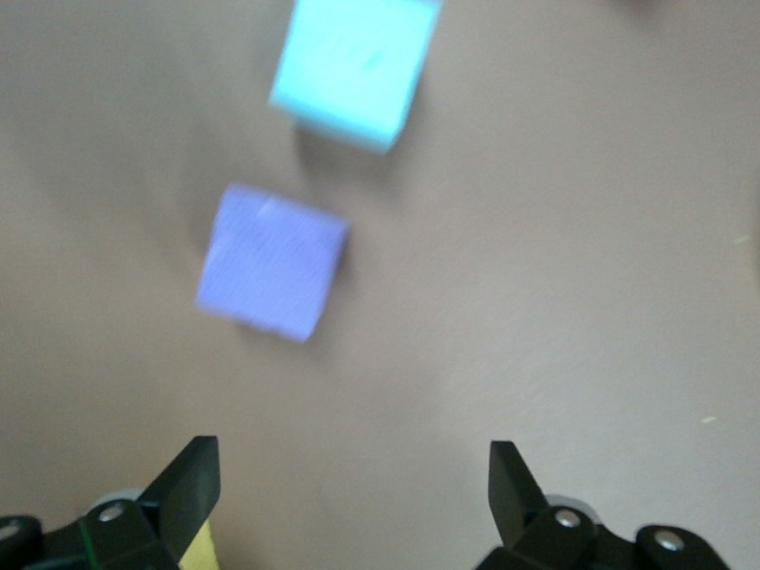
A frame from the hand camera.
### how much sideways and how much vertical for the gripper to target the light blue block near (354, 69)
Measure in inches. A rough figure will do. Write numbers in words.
zero inches to the left; six inches up

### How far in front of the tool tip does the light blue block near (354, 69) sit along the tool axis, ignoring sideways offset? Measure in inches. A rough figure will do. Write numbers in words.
two inches

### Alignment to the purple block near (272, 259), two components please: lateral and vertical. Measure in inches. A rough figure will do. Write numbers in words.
two inches to the left; three inches up

